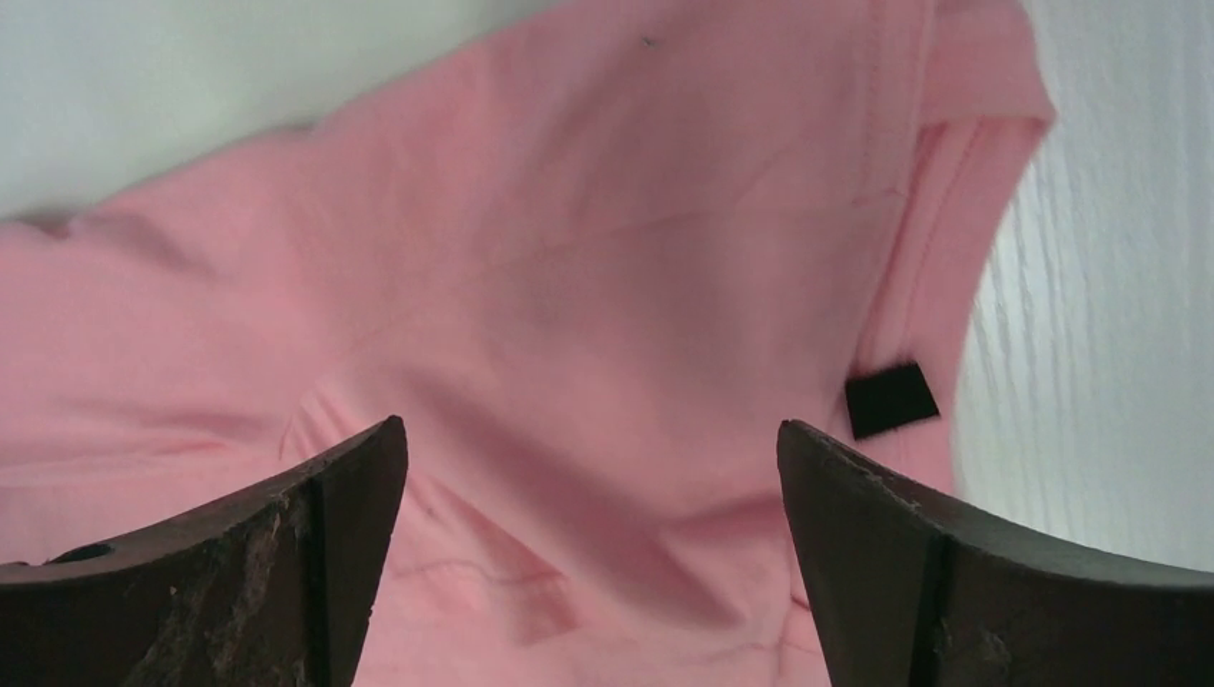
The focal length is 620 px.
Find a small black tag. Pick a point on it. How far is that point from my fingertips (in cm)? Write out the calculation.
Where the fingertips would meet: at (591, 433), depth ~ 14.9 cm
Small black tag: at (891, 400), depth ~ 16.0 cm
Forward = object depth - fingertip depth = 16.0 - 14.9 = 1.1 cm
Right of the fingertips ~ 7.7 cm
Down from the fingertips ~ -0.7 cm
Straight-line distance = sqrt(forward**2 + right**2 + down**2) = sqrt(1.1**2 + 7.7**2 + (-0.7)**2) = 7.8 cm
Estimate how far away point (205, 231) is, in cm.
19.7
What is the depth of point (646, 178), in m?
0.155
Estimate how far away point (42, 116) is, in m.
0.196
